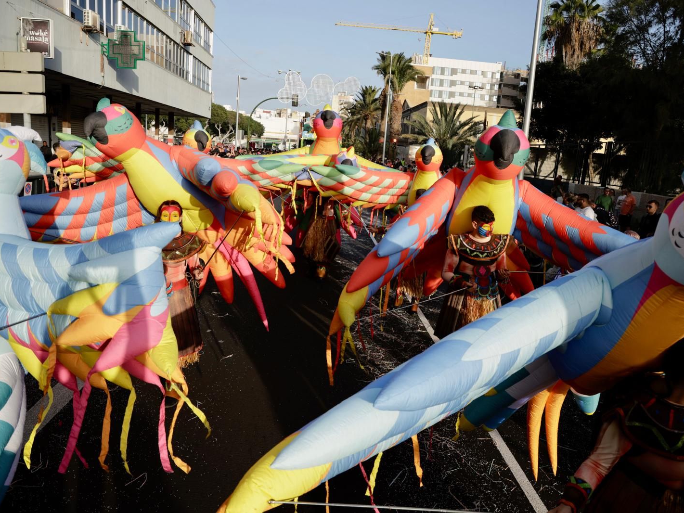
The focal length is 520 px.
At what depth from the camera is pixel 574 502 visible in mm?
2042

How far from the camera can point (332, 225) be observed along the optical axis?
28.1 feet

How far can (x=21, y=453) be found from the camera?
137 inches

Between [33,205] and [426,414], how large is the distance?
3.50 m

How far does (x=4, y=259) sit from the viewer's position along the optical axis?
8.64ft

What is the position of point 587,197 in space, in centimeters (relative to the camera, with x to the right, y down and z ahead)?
(367, -88, 777)

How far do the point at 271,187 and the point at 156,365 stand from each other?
3.02 metres

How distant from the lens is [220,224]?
4.77 m

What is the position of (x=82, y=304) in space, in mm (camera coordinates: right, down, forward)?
(-1226, 229, 2447)

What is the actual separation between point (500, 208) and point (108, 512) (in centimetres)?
322

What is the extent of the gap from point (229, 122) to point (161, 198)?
7847 cm

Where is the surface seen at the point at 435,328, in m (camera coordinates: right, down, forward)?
(0.86, 0.66, 4.77)

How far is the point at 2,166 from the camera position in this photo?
9.30 ft

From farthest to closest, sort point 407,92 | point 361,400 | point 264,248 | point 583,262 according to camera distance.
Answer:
point 407,92
point 264,248
point 583,262
point 361,400

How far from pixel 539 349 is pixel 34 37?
14.6m

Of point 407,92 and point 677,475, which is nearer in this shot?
point 677,475

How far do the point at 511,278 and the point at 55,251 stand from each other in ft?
11.1

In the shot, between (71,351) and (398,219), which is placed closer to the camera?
(71,351)

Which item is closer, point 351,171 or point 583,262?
point 583,262

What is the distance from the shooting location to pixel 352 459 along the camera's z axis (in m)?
1.69

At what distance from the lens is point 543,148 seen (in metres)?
20.7

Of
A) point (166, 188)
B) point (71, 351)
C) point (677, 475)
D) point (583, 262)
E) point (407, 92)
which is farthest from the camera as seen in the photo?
point (407, 92)

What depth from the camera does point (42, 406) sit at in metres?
2.82
